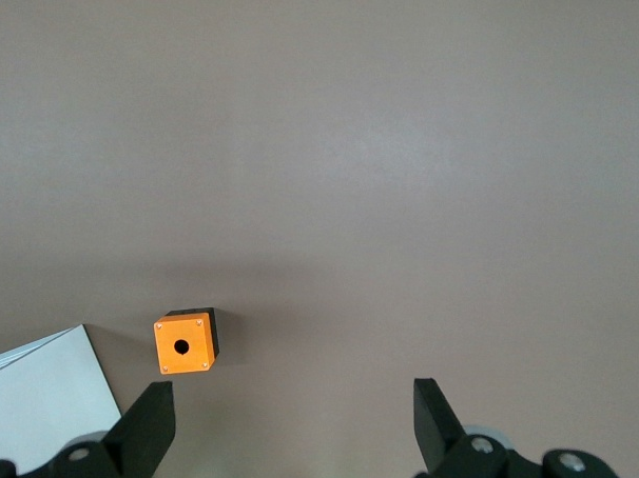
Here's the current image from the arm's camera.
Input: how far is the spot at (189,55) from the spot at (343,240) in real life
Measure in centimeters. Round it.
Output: 36 cm.
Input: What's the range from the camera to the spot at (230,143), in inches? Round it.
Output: 24 in.
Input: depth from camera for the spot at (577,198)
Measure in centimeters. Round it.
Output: 62 cm.
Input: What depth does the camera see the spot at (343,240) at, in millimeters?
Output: 632 mm.
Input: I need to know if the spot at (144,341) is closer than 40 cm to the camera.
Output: No.
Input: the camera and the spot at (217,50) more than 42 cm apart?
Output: Yes.
